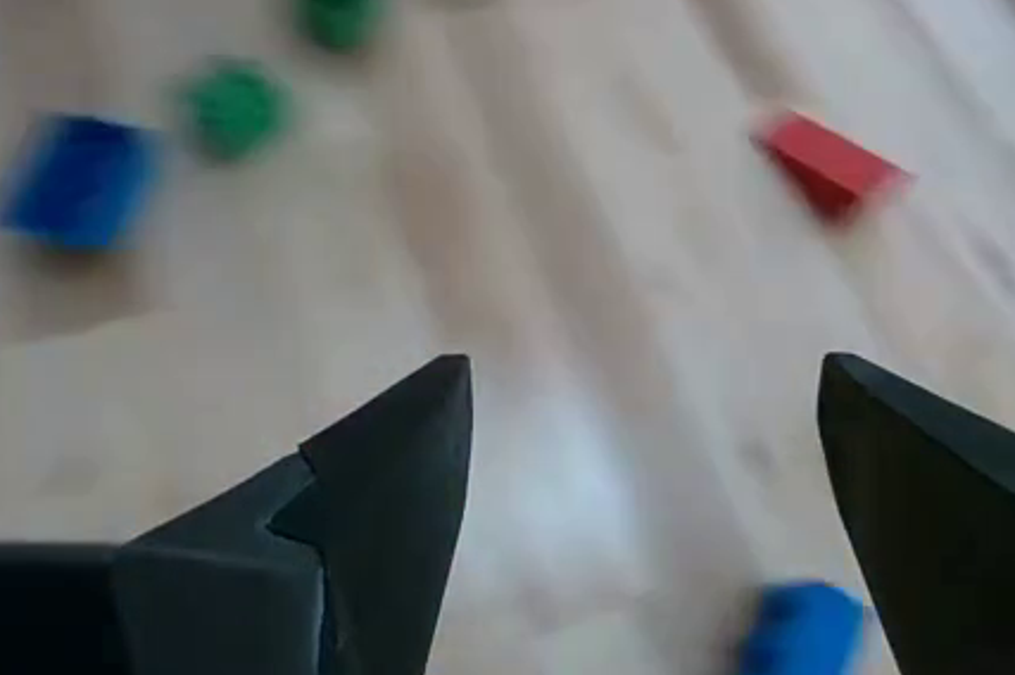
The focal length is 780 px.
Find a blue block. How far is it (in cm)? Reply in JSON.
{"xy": [797, 631], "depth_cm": 23.5}
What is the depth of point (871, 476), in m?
0.087
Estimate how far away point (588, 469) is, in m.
0.276
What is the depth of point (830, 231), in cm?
34.7
